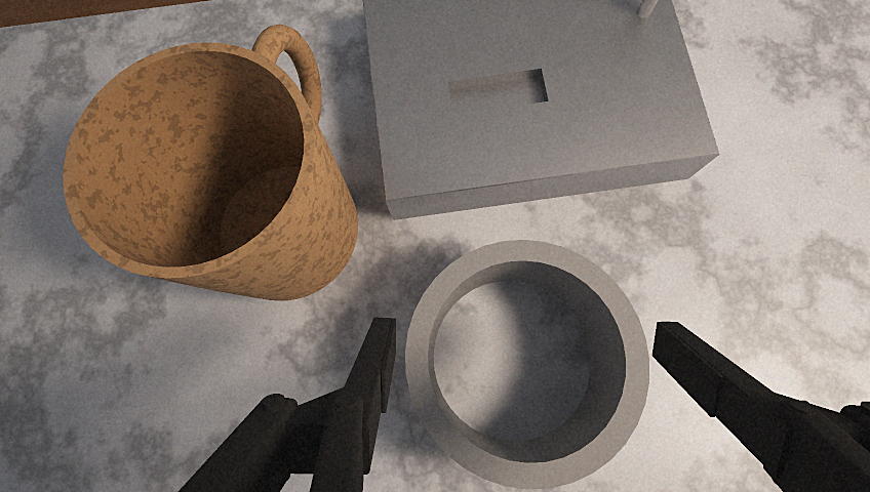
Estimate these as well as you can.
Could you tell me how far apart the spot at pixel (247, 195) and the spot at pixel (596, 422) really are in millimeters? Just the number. 203
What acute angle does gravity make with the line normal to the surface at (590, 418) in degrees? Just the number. 90
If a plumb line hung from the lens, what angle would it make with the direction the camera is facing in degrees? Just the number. 14
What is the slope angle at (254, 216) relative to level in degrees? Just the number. 0
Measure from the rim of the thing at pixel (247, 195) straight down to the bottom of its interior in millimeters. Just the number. 91
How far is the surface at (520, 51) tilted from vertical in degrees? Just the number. 90
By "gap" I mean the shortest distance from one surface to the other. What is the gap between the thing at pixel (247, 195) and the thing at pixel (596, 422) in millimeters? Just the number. 46
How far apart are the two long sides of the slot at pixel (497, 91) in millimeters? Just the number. 18
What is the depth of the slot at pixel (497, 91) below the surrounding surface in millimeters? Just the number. 7
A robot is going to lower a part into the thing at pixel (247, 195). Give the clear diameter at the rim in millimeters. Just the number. 79
